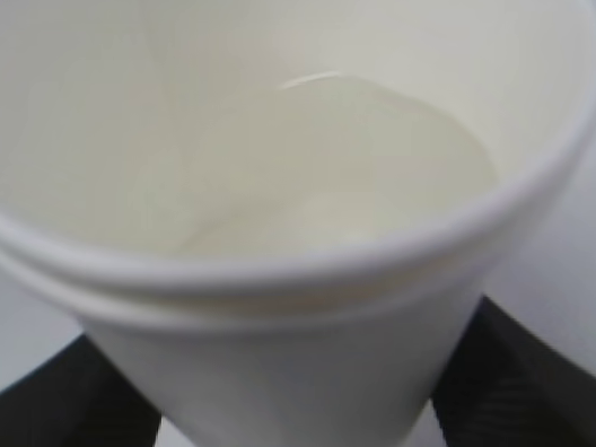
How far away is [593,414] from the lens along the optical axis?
0.071 m

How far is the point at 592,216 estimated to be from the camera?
0.653 ft

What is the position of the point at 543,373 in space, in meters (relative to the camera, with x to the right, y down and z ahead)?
(0.034, 0.021, 0.079)

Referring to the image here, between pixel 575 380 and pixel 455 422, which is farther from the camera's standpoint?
pixel 455 422

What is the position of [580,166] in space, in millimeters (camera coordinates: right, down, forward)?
(109, -22, 212)

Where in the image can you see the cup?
(281, 222)

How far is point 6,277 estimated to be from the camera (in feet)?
0.706

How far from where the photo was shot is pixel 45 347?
0.640 feet

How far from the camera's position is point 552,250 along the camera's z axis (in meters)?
0.193

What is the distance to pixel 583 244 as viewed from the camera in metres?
0.193

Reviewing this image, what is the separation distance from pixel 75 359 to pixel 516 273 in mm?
149

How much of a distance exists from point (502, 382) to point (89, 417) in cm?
6.0

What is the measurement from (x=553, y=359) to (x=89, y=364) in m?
0.068

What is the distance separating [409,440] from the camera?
163mm

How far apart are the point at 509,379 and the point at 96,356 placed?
63 mm

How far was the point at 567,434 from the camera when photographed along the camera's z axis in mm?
72
